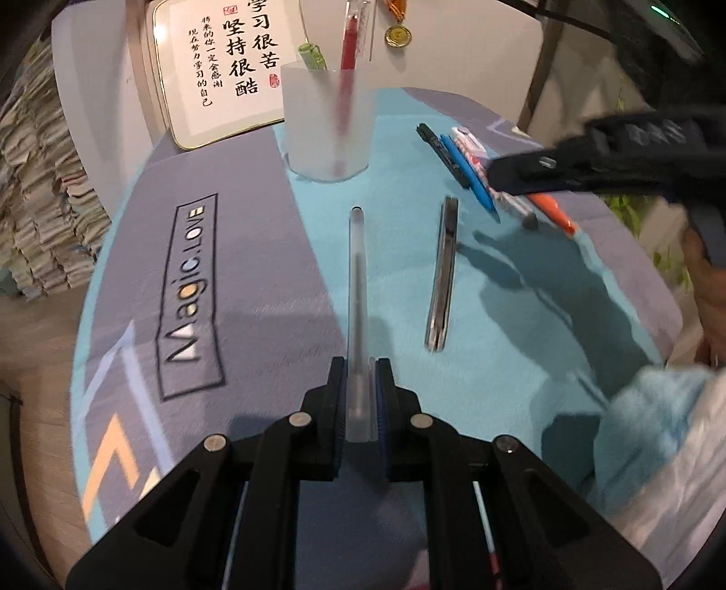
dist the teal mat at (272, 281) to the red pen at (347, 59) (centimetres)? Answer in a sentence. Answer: The direct distance between the teal mat at (272, 281) and the red pen at (347, 59) works out to 15.2 cm.
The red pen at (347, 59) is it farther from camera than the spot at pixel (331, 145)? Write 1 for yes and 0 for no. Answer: 0
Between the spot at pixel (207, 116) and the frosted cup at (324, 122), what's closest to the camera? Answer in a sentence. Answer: Measured from the camera, the closer of the spot at pixel (207, 116) and the frosted cup at (324, 122) is the frosted cup at (324, 122).
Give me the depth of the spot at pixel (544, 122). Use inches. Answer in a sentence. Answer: Measured from the camera, the spot at pixel (544, 122) is 26.6 in away.
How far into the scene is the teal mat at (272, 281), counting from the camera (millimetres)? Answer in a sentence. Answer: From where the picture was taken, the teal mat at (272, 281) is about 152 mm away.
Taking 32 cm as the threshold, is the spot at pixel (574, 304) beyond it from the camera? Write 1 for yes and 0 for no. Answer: 0
